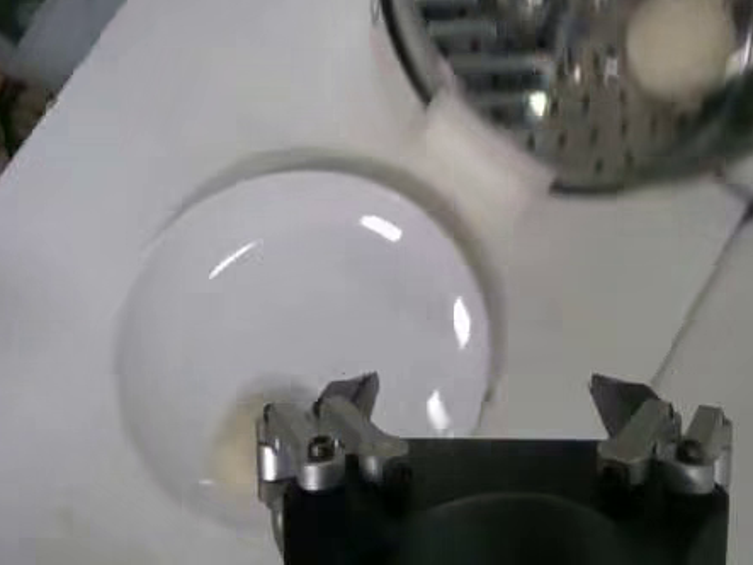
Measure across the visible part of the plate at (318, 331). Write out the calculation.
Physical span ≈ 32.4 cm
Edges: (120, 396), (480, 249)
Span in pixels = √((480 - 120)² + (396 - 249)²) = 389 px
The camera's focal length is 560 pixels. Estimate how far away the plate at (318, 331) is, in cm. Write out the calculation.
Distance from the camera = focal length · physical span / span in pixels = 560 · 32.4 / 389 = 46.6 cm
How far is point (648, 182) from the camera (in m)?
0.327
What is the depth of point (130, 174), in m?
0.457
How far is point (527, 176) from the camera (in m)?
0.323
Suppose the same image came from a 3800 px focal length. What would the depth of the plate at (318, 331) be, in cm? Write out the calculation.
Distance from the camera = focal length · physical span / span in pixels = 3800 · 32.4 / 389 = 316.5 cm
